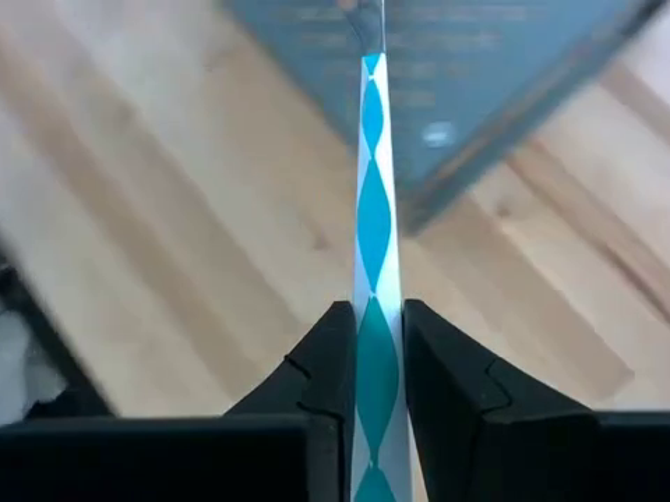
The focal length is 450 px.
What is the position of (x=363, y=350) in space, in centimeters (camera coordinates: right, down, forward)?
(0.6, 2.1, 9.7)

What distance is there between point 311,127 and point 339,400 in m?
0.271

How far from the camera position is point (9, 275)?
0.328 meters

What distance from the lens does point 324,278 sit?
0.299 m

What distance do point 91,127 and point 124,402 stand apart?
20.1cm

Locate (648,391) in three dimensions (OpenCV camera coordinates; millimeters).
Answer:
(184, 82, 261)

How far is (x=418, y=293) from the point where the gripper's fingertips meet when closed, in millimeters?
187

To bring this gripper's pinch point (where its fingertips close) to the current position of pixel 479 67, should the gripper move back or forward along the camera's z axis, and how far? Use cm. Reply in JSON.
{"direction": "forward", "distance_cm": 5.3}

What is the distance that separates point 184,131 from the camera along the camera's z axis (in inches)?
12.89

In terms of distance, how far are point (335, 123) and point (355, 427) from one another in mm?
250

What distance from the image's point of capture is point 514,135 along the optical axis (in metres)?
0.291

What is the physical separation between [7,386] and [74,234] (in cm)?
12.0

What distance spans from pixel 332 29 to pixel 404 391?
290 millimetres

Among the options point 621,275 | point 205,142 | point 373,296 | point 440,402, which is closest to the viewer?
point 440,402

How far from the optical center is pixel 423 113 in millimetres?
164

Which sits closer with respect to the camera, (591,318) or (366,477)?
(366,477)

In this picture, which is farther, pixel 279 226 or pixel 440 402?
pixel 279 226

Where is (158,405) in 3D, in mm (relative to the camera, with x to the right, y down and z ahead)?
(-118, 103, 307)

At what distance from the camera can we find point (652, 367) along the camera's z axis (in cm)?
26.2

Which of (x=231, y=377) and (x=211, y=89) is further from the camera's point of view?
(x=211, y=89)

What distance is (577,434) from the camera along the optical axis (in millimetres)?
39

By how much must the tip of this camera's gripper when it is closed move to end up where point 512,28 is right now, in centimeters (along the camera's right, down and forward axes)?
(5.2, -9.8, 5.2)

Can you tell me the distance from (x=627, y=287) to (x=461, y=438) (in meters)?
0.260

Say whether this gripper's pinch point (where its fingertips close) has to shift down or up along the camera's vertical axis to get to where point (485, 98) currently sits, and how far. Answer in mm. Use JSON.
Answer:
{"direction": "up", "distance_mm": 72}

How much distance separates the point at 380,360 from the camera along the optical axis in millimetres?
96

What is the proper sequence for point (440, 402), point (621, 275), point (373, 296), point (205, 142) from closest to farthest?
point (440, 402)
point (373, 296)
point (621, 275)
point (205, 142)

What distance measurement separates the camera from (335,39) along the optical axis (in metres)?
0.316
